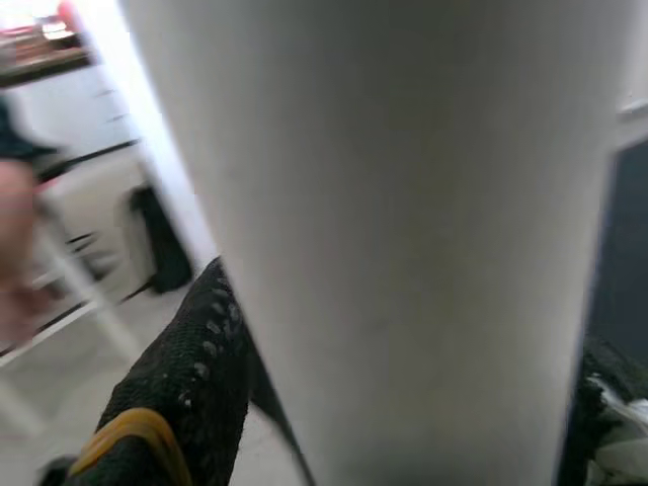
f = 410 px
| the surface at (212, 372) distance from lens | 0.06 metres. |
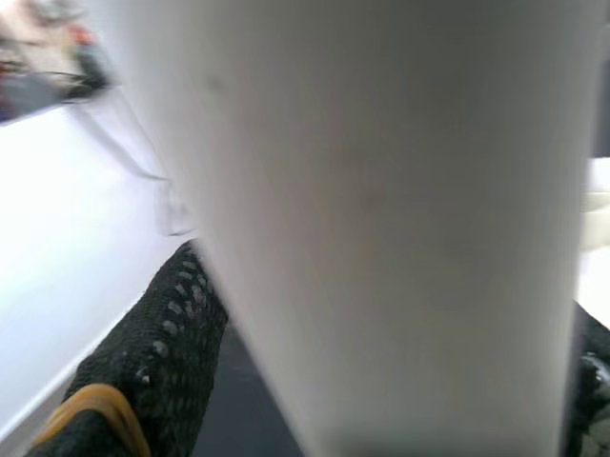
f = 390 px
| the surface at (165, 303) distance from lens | 0.06 metres. |
